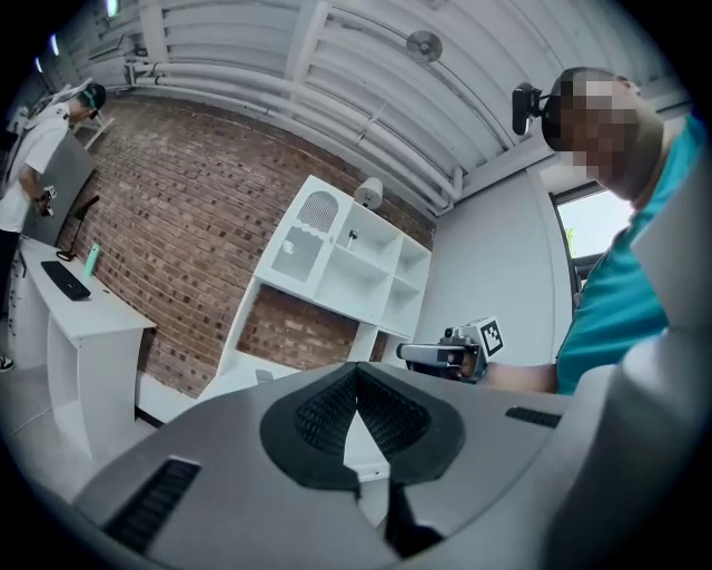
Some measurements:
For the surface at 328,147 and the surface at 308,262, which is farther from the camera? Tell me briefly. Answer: That's the surface at 328,147.
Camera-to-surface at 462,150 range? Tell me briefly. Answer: It's about 115 centimeters away.
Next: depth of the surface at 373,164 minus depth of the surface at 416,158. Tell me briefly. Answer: The surface at 373,164 is farther by 19 centimeters.
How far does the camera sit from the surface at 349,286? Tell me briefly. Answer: 115 centimeters or so.
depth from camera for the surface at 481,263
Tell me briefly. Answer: Around 114 centimeters.
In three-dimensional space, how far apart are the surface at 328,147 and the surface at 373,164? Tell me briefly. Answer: Around 44 centimeters.
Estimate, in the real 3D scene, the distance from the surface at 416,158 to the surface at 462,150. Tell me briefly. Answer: Close to 60 centimeters.
